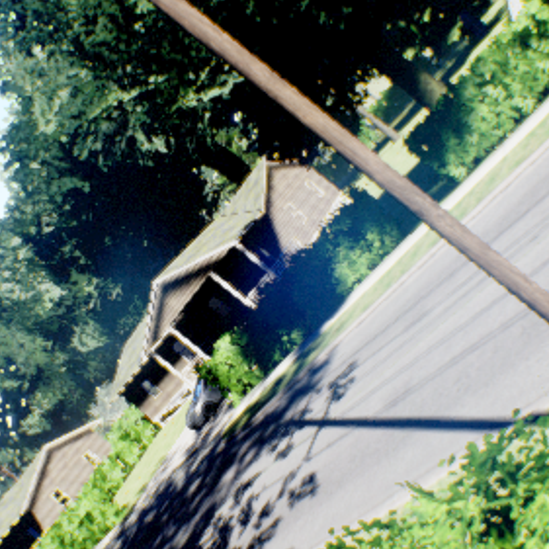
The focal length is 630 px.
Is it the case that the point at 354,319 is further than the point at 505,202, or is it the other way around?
the point at 354,319

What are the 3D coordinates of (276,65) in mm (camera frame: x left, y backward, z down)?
(79, -18817, -6177)

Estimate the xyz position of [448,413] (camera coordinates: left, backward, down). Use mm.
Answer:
(-2375, -9089, 1967)

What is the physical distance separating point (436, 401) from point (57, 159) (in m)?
46.9

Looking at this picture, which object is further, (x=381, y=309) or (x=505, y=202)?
(x=381, y=309)

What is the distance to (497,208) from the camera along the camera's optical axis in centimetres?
1431

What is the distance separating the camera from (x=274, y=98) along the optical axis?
503 cm

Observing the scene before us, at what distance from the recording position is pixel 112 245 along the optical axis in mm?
58078

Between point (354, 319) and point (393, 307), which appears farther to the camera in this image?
point (354, 319)

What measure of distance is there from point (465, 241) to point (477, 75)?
14.0m

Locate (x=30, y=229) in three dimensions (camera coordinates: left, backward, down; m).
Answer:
(22.99, -56.05, -4.14)

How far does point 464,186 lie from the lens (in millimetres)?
18091

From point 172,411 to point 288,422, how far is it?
121 feet

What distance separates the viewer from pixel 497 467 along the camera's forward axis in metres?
3.14

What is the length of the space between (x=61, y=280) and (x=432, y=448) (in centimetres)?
5680

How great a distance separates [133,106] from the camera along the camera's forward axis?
15.7 metres

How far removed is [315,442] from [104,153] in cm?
887

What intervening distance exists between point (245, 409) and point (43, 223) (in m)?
40.8

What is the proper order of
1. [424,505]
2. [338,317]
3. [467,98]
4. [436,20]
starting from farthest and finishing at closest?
[436,20]
[338,317]
[467,98]
[424,505]

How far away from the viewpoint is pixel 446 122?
60.2 feet

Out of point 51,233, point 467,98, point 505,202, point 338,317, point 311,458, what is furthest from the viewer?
point 51,233

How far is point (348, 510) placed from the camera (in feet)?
31.1

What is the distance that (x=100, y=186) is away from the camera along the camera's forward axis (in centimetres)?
5262
